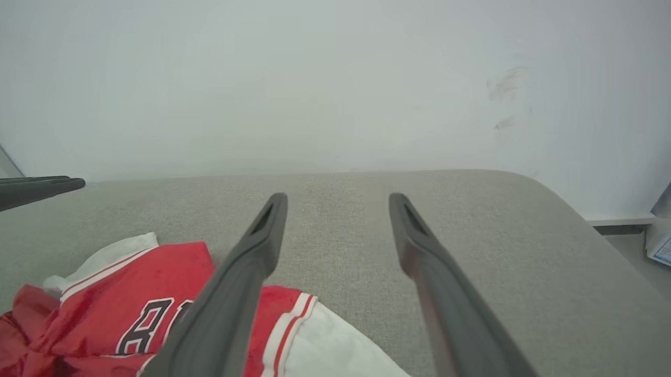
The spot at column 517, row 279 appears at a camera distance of 27.0 centimetres.
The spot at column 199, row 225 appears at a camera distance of 36.9 centimetres.
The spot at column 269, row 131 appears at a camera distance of 63.5 centimetres.
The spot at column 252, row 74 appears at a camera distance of 56.7 centimetres.
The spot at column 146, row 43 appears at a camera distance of 54.3 centimetres.
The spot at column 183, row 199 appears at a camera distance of 43.6 centimetres.
